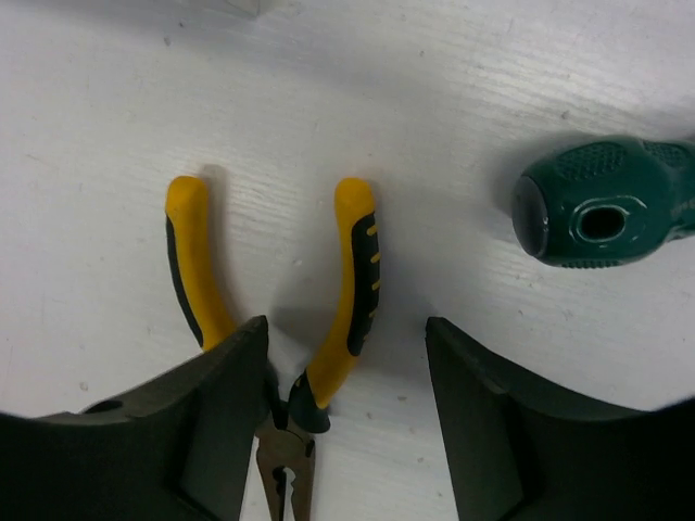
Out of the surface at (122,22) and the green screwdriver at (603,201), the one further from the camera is the surface at (122,22).
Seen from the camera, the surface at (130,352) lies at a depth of 17 centimeters.
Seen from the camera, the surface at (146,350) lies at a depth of 17 centimeters.
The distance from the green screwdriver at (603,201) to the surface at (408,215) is 6 centimeters.
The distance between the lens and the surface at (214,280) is 15 centimeters.
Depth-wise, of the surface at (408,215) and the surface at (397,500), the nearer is the surface at (408,215).
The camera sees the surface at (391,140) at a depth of 13 centimeters.
